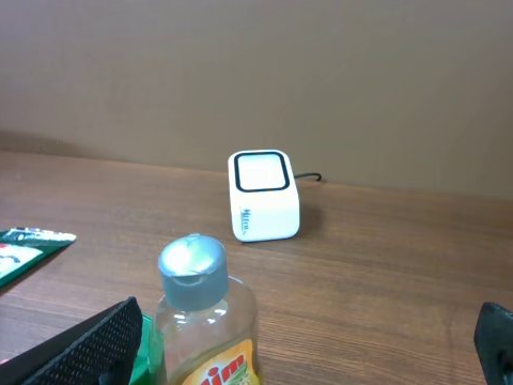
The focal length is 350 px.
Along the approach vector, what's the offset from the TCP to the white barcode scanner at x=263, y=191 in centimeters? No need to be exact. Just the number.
35
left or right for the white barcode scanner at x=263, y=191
left
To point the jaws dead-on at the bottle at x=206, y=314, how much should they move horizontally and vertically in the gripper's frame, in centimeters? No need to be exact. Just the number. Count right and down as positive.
(-5, 5)
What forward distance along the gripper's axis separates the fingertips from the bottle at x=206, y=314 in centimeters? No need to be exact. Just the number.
6
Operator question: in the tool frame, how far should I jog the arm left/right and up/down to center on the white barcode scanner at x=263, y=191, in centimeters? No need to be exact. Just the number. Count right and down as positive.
(-6, 12)
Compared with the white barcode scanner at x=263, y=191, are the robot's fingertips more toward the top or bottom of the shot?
bottom
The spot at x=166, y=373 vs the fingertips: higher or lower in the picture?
lower
